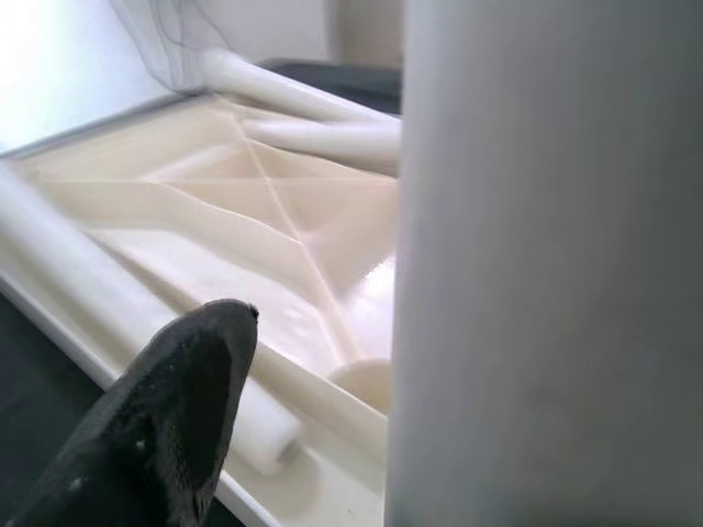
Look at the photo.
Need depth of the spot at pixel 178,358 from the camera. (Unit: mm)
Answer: About 70 mm.
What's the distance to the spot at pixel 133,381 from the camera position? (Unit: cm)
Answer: About 6.5 cm.
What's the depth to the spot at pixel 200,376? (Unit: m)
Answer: About 0.072 m.
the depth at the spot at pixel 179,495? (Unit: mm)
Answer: About 66 mm.
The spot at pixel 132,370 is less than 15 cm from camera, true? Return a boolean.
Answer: True
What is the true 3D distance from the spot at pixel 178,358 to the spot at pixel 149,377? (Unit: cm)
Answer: About 0.5 cm.
